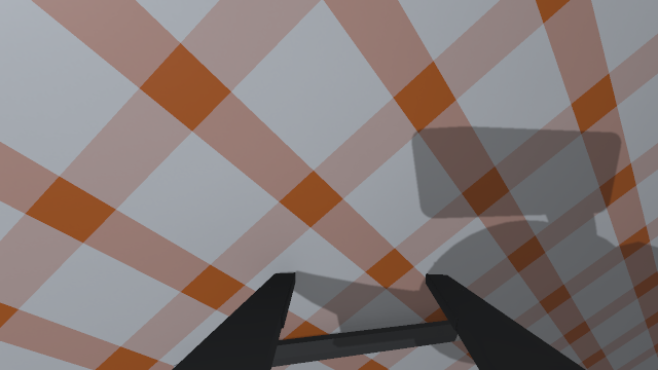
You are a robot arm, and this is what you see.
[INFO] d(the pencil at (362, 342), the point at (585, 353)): 7.0 inches
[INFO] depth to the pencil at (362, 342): 5.0 inches
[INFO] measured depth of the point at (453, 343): 6.1 inches
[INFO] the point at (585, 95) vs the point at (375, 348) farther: The point at (375, 348)
